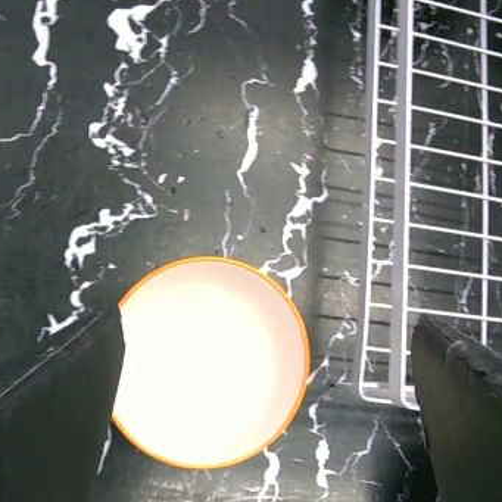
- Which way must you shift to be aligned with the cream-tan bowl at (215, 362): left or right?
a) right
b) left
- b) left
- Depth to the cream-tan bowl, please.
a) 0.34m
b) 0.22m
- a) 0.34m
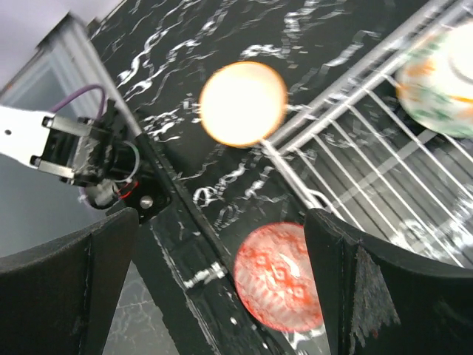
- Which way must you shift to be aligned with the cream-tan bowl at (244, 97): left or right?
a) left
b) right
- b) right
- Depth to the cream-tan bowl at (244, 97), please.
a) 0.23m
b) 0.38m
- b) 0.38m
